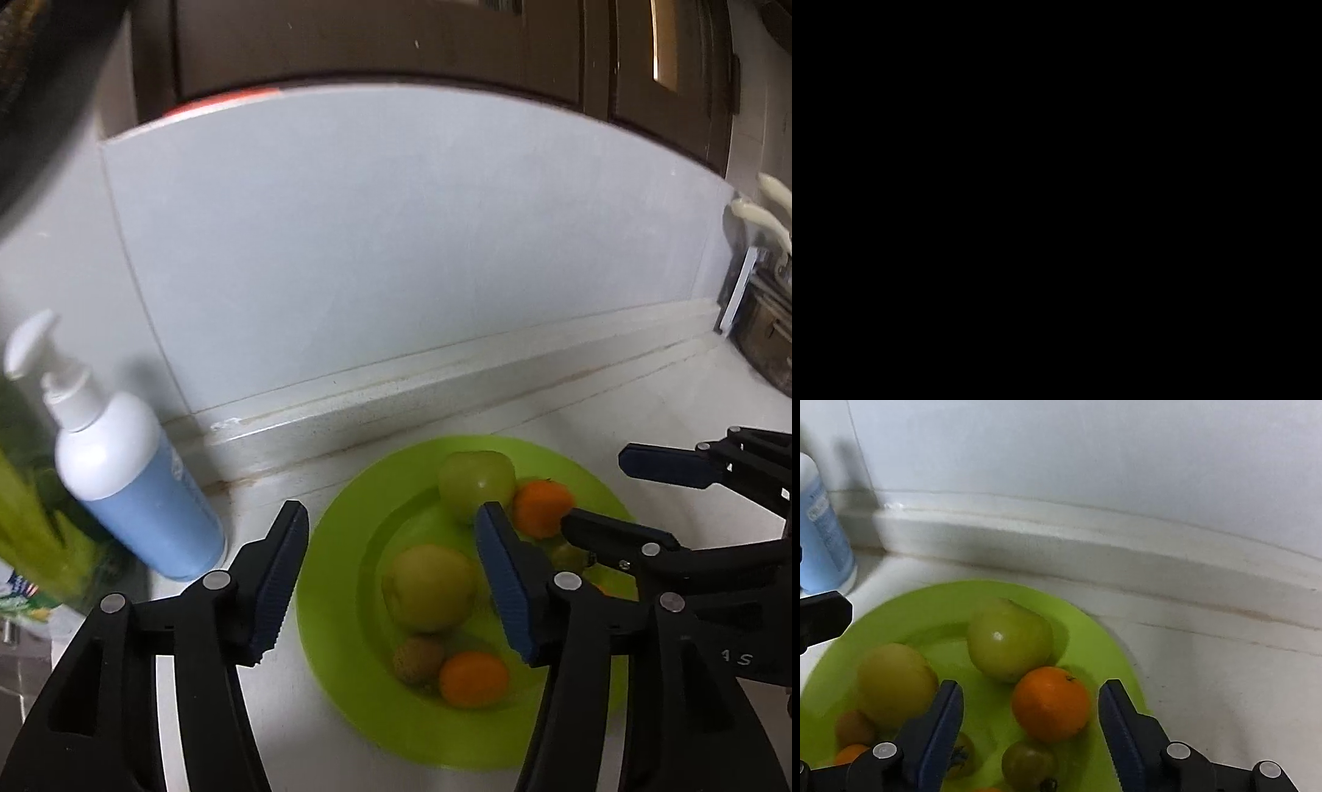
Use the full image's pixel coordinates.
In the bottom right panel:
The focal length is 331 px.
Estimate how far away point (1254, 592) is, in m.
0.22
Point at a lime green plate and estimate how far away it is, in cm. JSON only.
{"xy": [1096, 637], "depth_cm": 20.4}
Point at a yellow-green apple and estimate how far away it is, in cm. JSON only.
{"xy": [895, 683], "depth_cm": 15.9}
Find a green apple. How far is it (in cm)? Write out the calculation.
Pixel: (1009, 645)
Edge pixels: (994, 679), (1027, 609)
Size in the image = sqrt((1027 - 994)^2 + (679 - 609)^2) = 77 px
Physical size ≈ 4.4 cm
Depth = focal length * physical size / size in the image = 331 * 4.4 / 77 = 18.9 cm
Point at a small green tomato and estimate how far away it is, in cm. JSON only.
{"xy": [1029, 766], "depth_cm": 14.5}
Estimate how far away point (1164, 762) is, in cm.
7.1
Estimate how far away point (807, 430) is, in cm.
22.8
